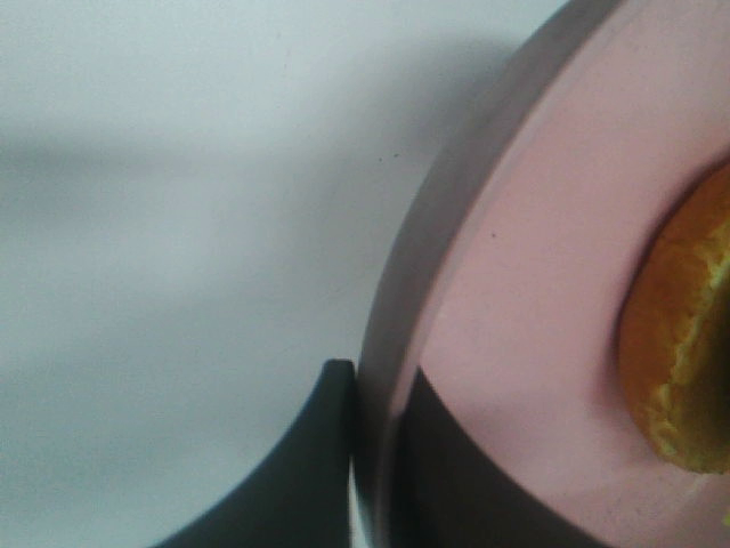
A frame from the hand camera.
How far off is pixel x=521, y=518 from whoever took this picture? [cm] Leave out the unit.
6.6
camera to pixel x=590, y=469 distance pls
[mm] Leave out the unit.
146
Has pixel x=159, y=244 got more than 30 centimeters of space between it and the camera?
no
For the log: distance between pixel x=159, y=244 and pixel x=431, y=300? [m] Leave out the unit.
0.134
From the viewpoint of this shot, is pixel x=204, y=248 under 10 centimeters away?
no
